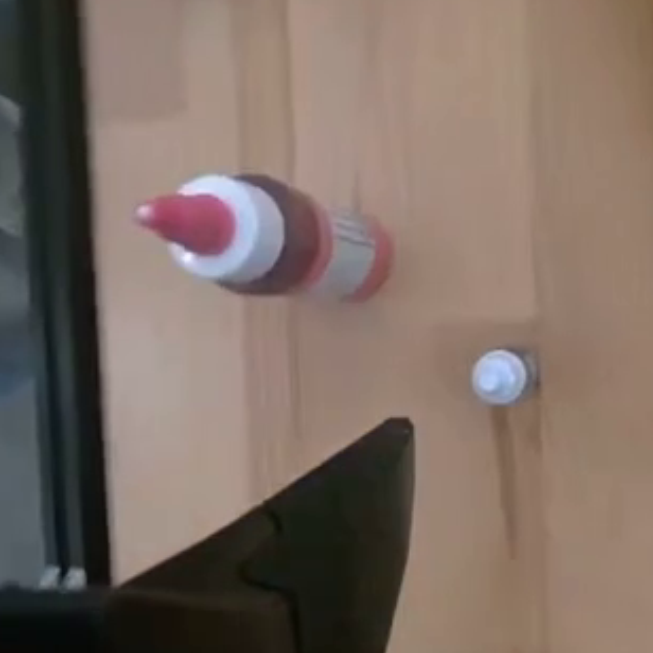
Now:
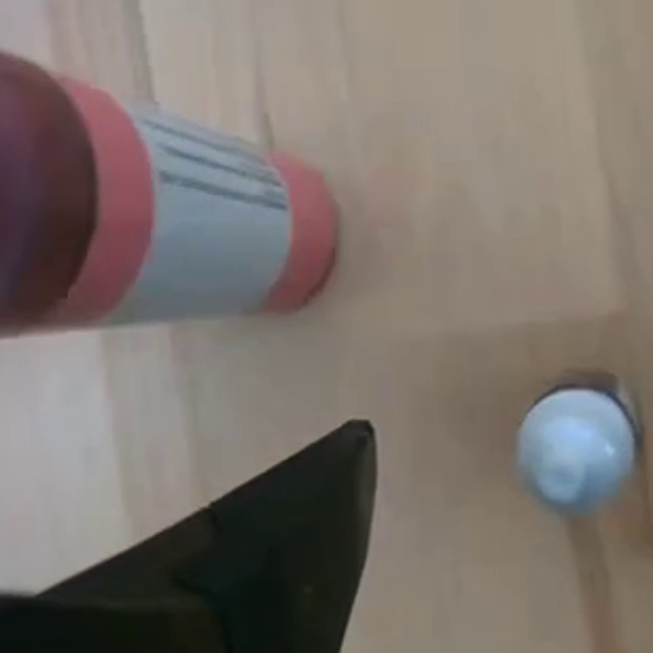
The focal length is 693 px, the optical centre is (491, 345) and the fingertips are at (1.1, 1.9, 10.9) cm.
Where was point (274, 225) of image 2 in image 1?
[365, 254]
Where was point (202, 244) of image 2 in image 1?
[339, 264]
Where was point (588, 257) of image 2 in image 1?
[520, 289]
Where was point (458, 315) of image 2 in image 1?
[450, 310]
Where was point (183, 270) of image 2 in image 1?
[330, 274]
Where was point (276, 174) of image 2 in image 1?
[368, 229]
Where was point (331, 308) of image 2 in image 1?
[384, 300]
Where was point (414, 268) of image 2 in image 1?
[430, 282]
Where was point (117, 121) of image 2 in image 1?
[325, 215]
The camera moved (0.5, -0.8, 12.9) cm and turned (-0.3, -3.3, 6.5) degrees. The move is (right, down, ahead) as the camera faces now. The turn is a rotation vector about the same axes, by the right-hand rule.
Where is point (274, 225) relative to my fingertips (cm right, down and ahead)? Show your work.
Same point in image 1: (365, 254)
Lens distortion: small
Corrected for the turn = (365, 254) rotated by (0.3, 3.3, -6.5) degrees = (396, 264)
Disparity in x = 396 − 274 = 122 px
Pixels from centre = 396 − 491 = -95 px
Depth = (focal length × move right − pixels from centre × move ahead) / disparity = (693 × 0.5 − (-95) × 12.9) / 122 = (346.5 − (-1225.5)) / 122 = 1572 / 122 = 12.9 cm
Right of the camera = (x − centre x) × depth / focal length = (274 − 491) × 12.9 / 693 = -4.0 cm
Down from the camera = (y − centre y) × depth / focal length = (225 − 345) × 12.9 / 693 = -2.2 cm
Offset = (right, down, depth) − fingertips = (-4.0, -2.2, 12.9) − (1.1, 1.9, 10.9) = (-5.1, -4.1, 2.0) cm
Would the fingertips close on that exact spot? no
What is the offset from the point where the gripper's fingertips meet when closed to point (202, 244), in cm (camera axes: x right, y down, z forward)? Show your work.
Same point in image 1: (339, 264)
Lens distortion: small
Corrected for the turn = (339, 264) rotated by (0.3, 3.3, -6.5) degrees = (372, 277)
Disparity in x = 372 − 202 = 170 px
Pixels from centre = 372 − 491 = -119 px
Depth = (focal length × move right − pixels from centre × move ahead) / disparity = (693 × 0.5 − (-119) × 12.9) / 170 = (346.5 − (-1535.1)) / 170 = 1881.6 / 170 = 11.1 cm
Right of the camera = (x − centre x) × depth / focal length = (202 − 491) × 11.1 / 693 = -4.6 cm
Down from the camera = (y − centre y) × depth / focal length = (244 − 345) × 11.1 / 693 = -1.6 cm
Offset = (right, down, depth) − fingertips = (-4.6, -1.6, 11.1) − (1.1, 1.9, 10.9) = (-5.7, -3.5, 0.2) cm
Would the fingertips close on that exact spot? no
